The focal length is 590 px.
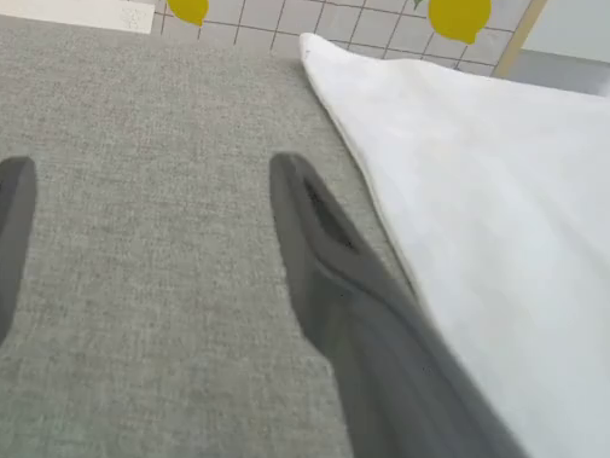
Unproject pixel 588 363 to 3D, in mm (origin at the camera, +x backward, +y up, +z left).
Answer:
(-162, -29, -62)

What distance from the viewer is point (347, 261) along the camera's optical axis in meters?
0.092

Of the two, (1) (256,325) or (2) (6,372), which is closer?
(2) (6,372)

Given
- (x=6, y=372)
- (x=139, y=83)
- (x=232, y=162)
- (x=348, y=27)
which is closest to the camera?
(x=6, y=372)

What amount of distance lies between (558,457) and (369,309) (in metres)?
0.074

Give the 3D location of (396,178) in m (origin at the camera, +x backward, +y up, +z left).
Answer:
(-0.196, 0.016, -0.027)

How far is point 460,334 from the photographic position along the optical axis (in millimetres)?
156

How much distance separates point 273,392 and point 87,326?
40mm

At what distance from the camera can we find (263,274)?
151 mm

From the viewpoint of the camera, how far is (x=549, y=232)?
0.653 ft

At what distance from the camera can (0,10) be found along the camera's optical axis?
60.2 centimetres

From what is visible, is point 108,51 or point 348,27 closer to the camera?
point 108,51

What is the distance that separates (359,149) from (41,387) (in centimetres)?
12.7

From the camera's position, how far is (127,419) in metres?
0.114

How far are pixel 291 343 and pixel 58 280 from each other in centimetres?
5.4

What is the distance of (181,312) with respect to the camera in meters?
0.136

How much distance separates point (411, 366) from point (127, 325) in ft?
0.232

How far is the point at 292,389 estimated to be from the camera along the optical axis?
131 mm

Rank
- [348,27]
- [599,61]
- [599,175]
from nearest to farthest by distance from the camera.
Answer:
1. [599,175]
2. [348,27]
3. [599,61]

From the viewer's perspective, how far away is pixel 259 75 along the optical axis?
23.4 centimetres

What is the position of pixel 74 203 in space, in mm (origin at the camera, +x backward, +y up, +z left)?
(-150, 6, 59)

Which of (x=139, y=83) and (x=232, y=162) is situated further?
(x=139, y=83)

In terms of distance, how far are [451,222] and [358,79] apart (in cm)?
8.6
